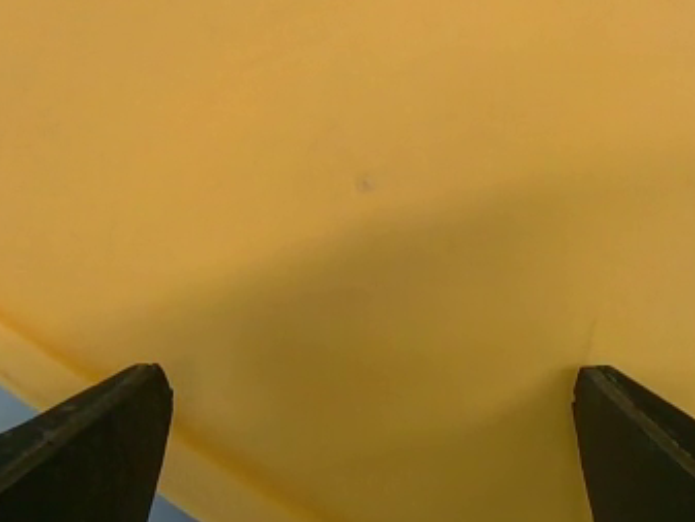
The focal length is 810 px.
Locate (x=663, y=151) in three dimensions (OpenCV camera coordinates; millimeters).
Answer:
(55, -19, 137)

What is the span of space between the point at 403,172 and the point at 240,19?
0.147 ft

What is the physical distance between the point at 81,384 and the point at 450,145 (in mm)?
93

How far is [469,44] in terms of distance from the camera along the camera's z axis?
0.147 meters

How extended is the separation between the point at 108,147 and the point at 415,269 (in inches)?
2.76

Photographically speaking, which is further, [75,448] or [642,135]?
[642,135]

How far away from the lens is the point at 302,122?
15.9cm

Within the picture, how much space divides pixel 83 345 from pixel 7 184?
3.9 centimetres

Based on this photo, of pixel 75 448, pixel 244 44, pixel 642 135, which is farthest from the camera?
pixel 244 44

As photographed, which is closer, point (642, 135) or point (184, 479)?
point (642, 135)

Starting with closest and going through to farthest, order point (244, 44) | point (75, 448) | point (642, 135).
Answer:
point (75, 448)
point (642, 135)
point (244, 44)

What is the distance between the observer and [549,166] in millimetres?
144

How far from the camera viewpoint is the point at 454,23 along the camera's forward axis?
0.486ft

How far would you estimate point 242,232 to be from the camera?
0.164 metres

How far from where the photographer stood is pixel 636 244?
0.139m

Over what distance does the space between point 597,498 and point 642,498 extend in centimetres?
2.6

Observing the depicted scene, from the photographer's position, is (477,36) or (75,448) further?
(477,36)

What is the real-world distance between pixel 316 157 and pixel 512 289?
46mm

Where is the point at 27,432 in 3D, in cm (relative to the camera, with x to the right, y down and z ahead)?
(-4.3, 2.3, 11.0)

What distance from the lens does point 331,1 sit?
15.6 centimetres

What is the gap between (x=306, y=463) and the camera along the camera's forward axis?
0.529ft

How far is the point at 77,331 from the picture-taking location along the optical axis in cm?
17.6

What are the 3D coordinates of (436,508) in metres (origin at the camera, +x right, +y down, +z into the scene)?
(0.017, 0.048, 0.153)
